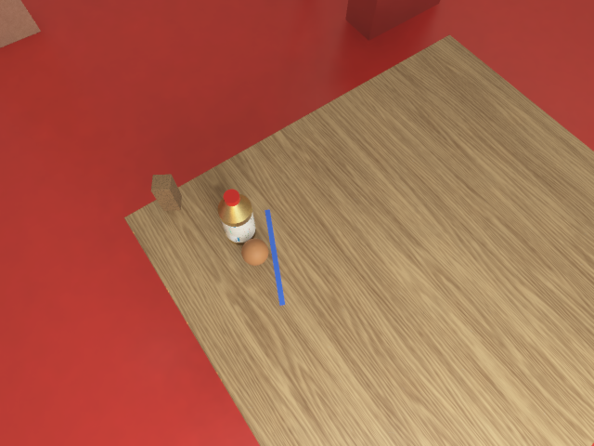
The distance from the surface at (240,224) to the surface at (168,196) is 18.6 centimeters.
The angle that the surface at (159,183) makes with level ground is 0°.
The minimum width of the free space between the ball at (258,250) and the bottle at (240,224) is 0.8 centimeters.
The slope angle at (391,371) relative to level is 0°.
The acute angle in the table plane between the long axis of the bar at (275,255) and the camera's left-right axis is 80°.
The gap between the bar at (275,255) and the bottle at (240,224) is 2.6 centimeters.
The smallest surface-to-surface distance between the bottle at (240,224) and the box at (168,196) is 11.5 centimeters.
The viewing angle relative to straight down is 25°.
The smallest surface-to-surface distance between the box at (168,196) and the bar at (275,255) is 19.1 centimeters.
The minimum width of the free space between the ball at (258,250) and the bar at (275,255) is 1.4 centimeters.
